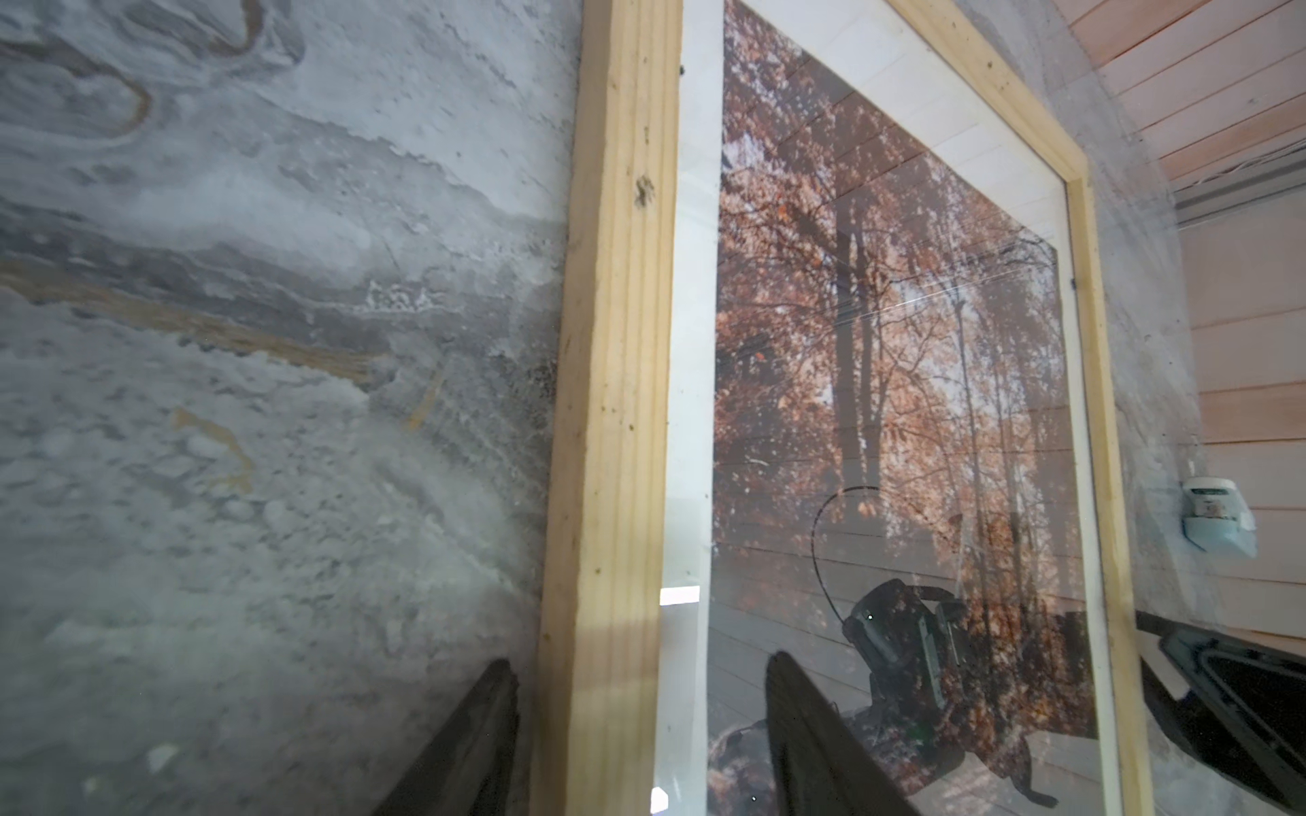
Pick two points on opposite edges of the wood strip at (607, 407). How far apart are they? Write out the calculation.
Real size ≈ 2.5 cm
Opposite edges: (556, 404), (666, 411)
Apparent size = √((666 − 556)² + (411 − 404)²) = 110 px
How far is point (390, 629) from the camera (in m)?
0.089
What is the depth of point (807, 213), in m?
0.156
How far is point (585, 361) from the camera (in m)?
0.099
